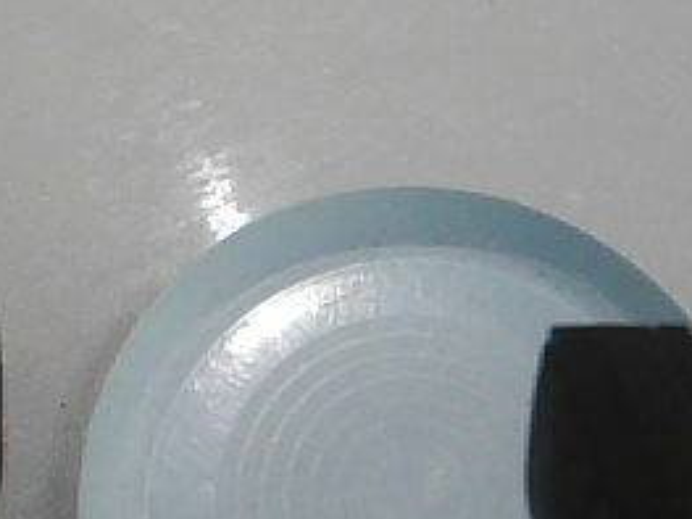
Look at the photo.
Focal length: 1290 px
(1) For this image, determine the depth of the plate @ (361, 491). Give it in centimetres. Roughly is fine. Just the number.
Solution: 38
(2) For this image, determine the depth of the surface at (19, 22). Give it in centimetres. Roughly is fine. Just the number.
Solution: 47
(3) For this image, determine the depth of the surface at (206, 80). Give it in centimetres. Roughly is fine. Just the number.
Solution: 46
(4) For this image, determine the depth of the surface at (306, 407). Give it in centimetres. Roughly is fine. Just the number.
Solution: 39
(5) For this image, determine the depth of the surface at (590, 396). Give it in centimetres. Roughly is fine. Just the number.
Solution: 10
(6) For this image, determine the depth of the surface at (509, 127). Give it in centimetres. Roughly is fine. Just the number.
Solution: 44
